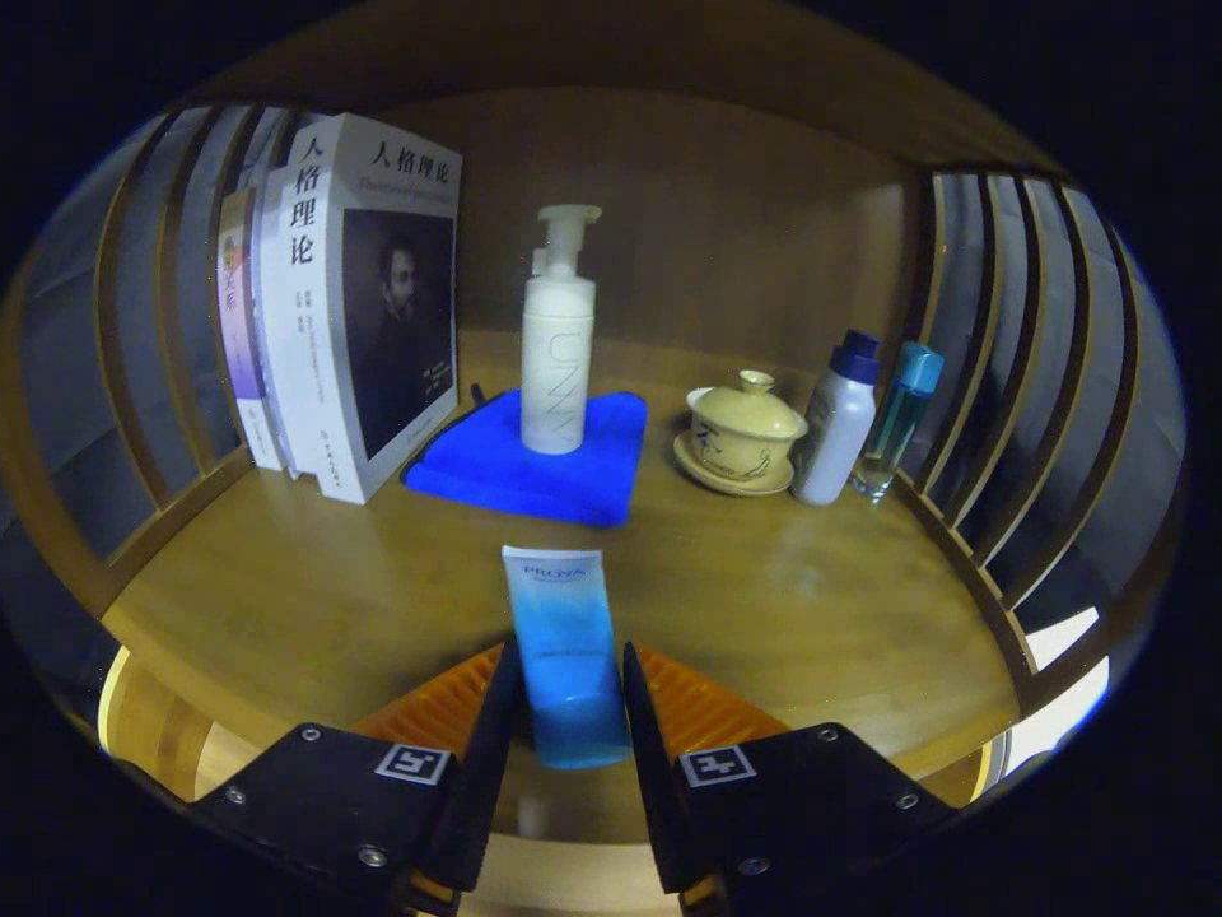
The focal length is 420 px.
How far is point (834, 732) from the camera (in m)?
0.061
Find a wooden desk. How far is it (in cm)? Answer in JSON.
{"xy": [829, 611], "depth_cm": 17.5}
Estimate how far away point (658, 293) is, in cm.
29.3
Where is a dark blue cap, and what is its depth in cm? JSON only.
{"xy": [856, 359], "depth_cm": 20.0}
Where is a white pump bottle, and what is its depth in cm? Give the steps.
Location: (558, 344)
Endpoints: (521, 327), (594, 331)
Size in the image = sqrt((594 - 521)**2 + (331 - 327)**2) = 73 px
Physical size ~ 4.2 cm
Distance = focal length * physical size / size in the image = 420 * 4.2 / 73 = 24.2 cm
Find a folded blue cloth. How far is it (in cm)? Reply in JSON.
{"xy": [536, 471], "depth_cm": 23.9}
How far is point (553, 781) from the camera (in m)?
0.106
